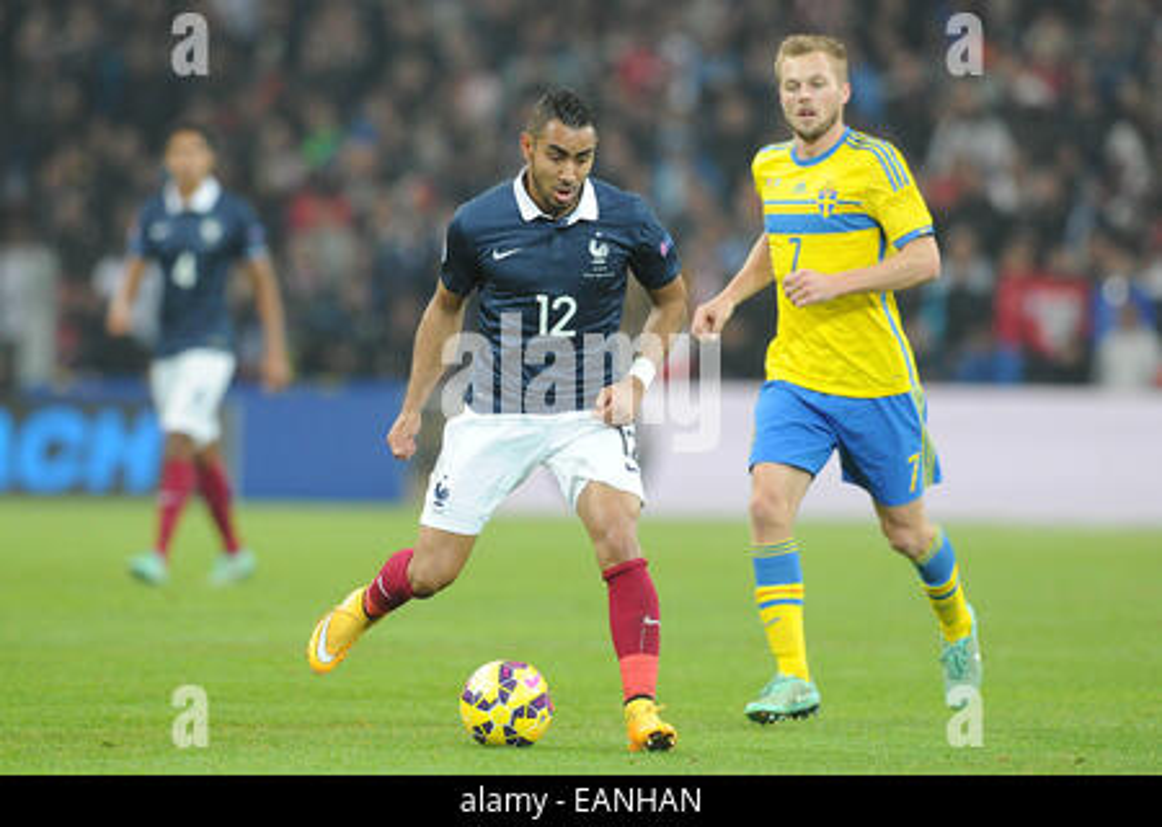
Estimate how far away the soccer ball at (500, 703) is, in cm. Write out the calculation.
Edges: (458, 705), (554, 705)
Actual size ≈ 32.4 cm
Size in the image = 554 - 458 = 96 px
Focal length ≈ 4090 px
Distance = focal length · actual size / size in the image = 4090 · 32.4 / 96 = 1380.4 cm
